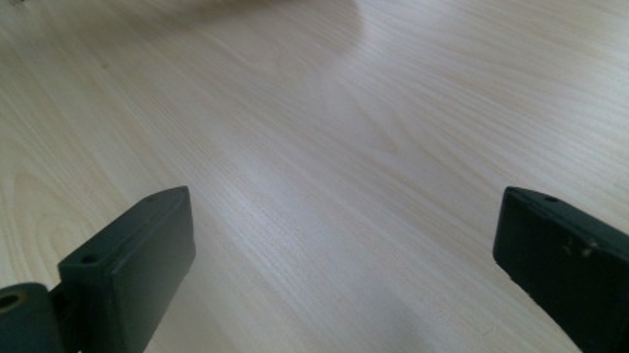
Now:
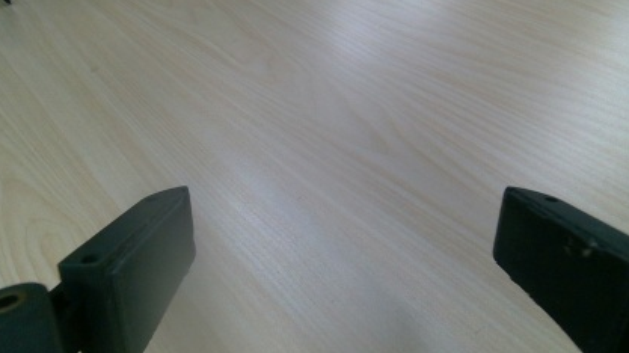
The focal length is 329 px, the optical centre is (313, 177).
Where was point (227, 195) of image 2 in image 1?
[235, 193]
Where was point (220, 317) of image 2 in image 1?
[229, 314]
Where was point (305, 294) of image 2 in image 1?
[313, 293]
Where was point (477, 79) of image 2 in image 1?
[487, 79]
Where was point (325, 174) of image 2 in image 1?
[333, 173]
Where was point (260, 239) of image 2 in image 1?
[268, 237]
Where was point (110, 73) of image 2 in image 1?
[120, 69]
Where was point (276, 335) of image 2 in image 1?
[284, 333]
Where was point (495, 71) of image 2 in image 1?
[505, 72]
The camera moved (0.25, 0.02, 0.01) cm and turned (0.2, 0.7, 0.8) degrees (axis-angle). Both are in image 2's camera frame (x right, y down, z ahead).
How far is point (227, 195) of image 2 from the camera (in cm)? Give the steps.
In image 1: (235, 193)
Lens distortion: small
With the camera's turn undone = (235, 193) rotated by (-0.2, -0.7, -0.8) degrees = (231, 195)
Disparity in x = 231 - 227 = 4 px, too small to triangulate
Depth by eye ~ 17.9 cm
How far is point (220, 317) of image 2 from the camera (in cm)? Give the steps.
In image 1: (229, 314)
Lens distortion: small
With the camera's turn undone = (229, 314) rotated by (-0.2, -0.7, -0.8) degrees = (227, 317)
Disparity in x = 227 - 220 = 7 px, too small to triangulate
Depth by eye ~ 14.4 cm
